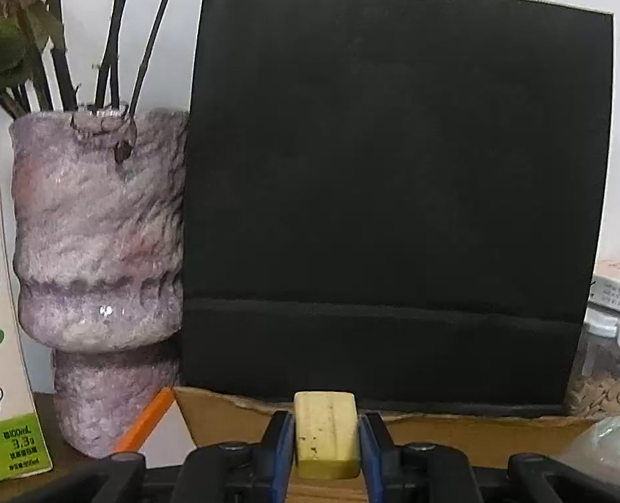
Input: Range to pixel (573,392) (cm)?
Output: 31 centimetres
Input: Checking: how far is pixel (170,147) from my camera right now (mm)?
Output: 280 millimetres
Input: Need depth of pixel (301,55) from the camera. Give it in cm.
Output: 26 centimetres
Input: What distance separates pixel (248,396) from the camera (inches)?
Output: 12 inches
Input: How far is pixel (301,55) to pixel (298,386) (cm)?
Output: 20 centimetres
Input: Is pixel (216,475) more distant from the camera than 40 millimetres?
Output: yes
